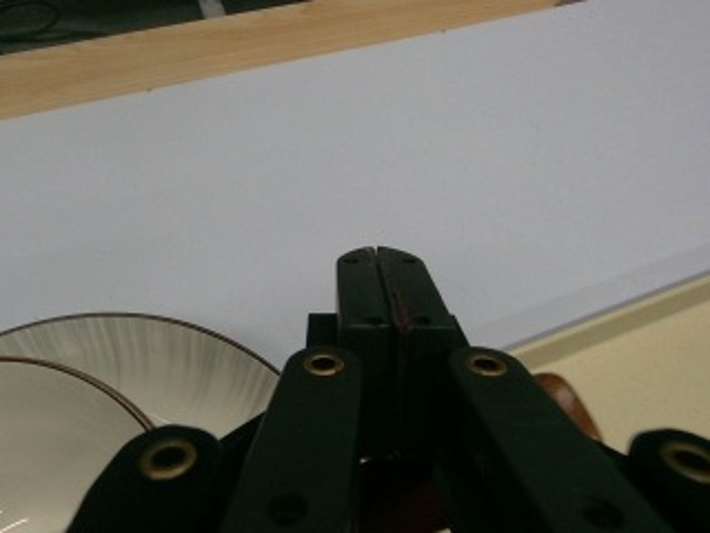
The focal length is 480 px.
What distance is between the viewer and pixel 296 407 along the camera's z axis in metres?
0.063

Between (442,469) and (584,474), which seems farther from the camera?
(442,469)

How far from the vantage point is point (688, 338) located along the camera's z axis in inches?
8.58

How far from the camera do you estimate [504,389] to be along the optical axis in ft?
0.222

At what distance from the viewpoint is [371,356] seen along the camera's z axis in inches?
3.26

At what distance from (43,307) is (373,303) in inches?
7.15

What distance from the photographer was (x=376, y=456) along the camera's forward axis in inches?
3.23

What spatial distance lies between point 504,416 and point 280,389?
0.030 meters

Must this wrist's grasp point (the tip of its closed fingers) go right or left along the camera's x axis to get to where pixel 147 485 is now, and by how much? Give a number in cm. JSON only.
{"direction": "left", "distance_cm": 2.6}

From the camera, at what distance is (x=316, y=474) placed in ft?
0.172

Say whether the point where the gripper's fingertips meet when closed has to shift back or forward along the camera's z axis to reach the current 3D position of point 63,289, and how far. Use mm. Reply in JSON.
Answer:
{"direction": "forward", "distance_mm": 96}

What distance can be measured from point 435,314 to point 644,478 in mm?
39

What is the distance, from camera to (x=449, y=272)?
0.230 meters

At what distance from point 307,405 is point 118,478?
0.024 metres

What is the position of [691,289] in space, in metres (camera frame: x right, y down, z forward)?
(0.157, 0.011, 0.233)

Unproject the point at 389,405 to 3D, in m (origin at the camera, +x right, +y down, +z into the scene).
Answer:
(0.006, 0.024, 0.083)

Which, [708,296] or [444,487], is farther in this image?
[708,296]

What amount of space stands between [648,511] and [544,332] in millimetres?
176

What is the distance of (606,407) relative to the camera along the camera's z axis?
7.79 inches

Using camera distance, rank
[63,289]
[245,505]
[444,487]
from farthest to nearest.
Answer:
[63,289] > [444,487] > [245,505]

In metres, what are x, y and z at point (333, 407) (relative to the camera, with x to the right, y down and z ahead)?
(-0.003, 0.019, 0.063)

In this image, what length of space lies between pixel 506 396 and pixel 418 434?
22 millimetres

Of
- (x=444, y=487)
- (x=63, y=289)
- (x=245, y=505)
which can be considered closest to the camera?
(x=245, y=505)

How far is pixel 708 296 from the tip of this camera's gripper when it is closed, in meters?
0.200

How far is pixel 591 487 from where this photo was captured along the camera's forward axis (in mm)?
51

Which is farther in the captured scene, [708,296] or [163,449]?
[708,296]

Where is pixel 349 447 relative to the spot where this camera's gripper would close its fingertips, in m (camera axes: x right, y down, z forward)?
(-0.004, 0.014, -0.058)
